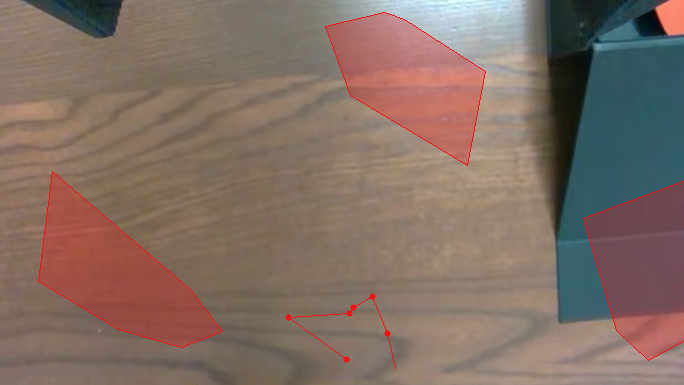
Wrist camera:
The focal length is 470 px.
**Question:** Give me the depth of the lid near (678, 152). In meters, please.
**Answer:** 0.376

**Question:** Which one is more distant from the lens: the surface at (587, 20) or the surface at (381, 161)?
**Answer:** surface at (381, 161)

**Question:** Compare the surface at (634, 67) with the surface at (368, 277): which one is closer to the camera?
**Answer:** surface at (634, 67)

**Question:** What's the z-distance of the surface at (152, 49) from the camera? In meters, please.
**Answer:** 0.412

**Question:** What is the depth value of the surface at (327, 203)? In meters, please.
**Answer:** 0.429

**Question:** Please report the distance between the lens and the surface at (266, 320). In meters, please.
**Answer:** 0.447

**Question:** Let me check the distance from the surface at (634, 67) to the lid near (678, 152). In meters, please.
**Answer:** 0.097

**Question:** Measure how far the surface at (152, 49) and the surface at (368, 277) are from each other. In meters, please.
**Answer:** 0.282

